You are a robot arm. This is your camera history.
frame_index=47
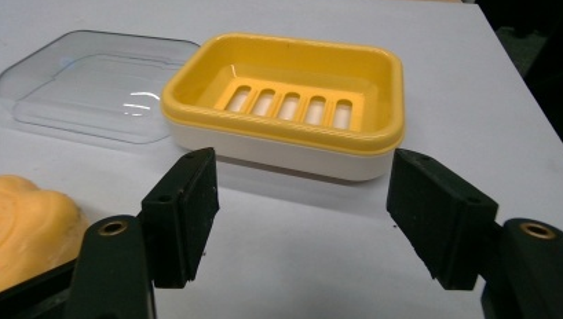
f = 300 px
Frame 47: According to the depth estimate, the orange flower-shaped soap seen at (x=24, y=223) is eleven centimetres from the camera.
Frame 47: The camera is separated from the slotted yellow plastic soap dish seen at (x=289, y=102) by twenty centimetres.
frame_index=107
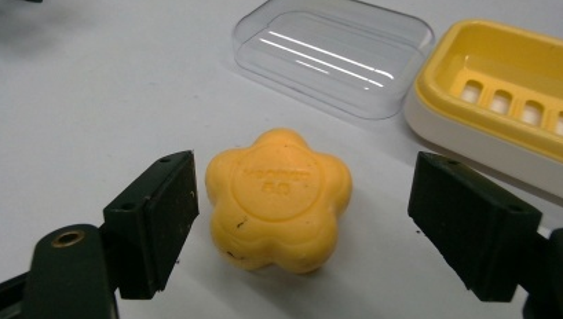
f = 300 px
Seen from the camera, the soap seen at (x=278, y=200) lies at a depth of twelve centimetres.
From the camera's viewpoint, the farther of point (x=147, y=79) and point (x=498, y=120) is point (x=147, y=79).
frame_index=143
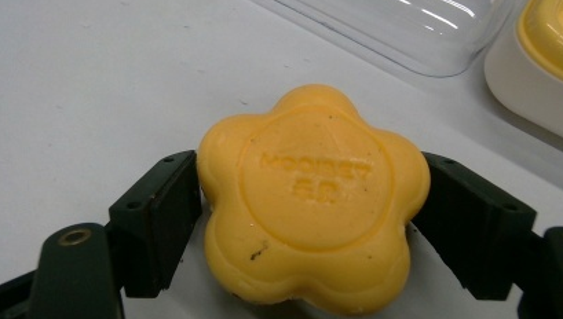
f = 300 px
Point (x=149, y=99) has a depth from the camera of twelve centimetres.
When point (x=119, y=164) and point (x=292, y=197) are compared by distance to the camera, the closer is point (x=292, y=197).
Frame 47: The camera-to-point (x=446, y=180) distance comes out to eight centimetres.
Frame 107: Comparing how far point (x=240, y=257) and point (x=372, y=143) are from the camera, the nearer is point (x=240, y=257).
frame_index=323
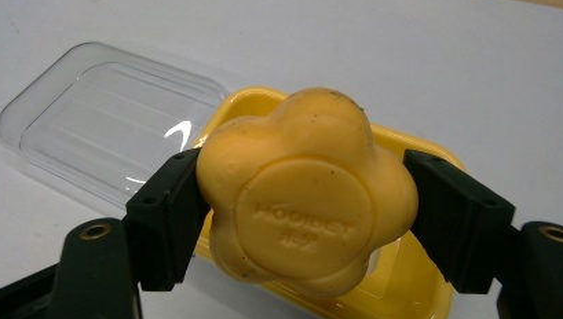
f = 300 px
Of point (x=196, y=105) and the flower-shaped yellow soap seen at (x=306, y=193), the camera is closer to the flower-shaped yellow soap seen at (x=306, y=193).
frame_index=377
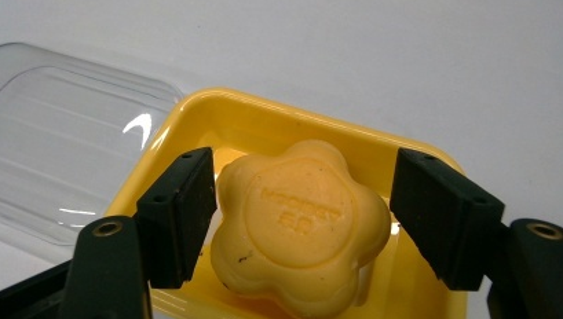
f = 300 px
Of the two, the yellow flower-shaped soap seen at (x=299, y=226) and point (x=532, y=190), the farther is point (x=532, y=190).
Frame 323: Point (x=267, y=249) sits eight centimetres from the camera.
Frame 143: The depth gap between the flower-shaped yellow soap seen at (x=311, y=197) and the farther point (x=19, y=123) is five centimetres.
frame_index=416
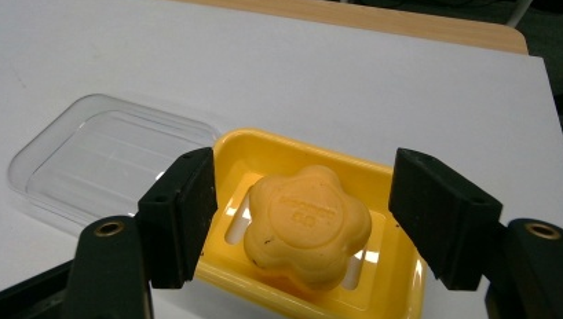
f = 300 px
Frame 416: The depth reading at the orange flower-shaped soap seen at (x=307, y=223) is fourteen centimetres.
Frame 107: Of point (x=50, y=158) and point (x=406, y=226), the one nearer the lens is point (x=406, y=226).
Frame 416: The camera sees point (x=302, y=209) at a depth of fifteen centimetres.
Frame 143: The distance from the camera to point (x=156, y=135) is twelve centimetres.
